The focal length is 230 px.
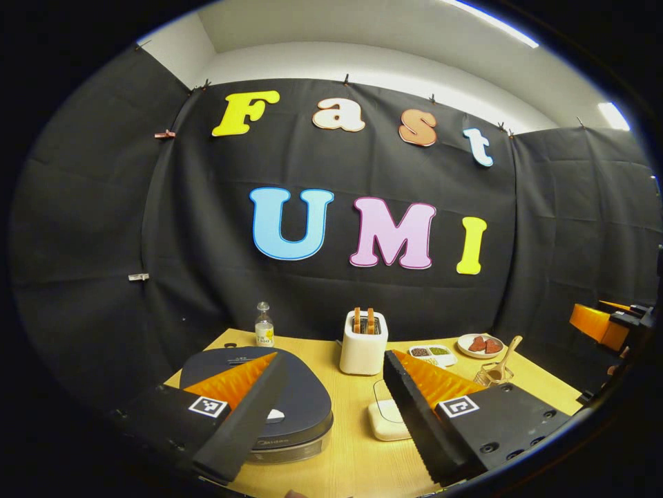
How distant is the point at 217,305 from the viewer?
0.782 metres

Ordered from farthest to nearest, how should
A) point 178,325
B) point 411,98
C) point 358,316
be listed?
point 411,98 → point 178,325 → point 358,316

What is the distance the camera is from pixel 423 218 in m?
0.835

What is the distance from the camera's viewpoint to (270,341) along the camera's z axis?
25.55 inches

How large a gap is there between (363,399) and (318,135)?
1.051m

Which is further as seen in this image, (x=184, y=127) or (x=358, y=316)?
(x=184, y=127)

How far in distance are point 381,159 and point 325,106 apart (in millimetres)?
392

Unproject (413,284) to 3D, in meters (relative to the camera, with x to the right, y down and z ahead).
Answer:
(0.326, 0.160, 0.826)

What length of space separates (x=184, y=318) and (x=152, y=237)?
413 mm

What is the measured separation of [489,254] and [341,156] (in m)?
0.829

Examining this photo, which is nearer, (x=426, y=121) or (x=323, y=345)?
(x=323, y=345)

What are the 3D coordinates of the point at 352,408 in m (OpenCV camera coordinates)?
(0.049, 0.431, 0.395)

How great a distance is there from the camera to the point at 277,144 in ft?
2.609

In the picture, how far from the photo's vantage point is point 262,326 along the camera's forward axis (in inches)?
25.23

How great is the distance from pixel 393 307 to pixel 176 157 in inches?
47.35

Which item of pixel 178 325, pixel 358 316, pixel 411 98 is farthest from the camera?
pixel 411 98

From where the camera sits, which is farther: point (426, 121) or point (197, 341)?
point (426, 121)

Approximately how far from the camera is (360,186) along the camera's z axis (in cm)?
82.6

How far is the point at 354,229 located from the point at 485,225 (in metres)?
0.629

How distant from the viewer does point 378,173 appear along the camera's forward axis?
2.726ft

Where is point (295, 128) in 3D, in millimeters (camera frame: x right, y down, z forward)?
(-152, -579, 797)

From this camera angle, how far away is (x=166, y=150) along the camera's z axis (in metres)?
0.711

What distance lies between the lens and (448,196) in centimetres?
82.9
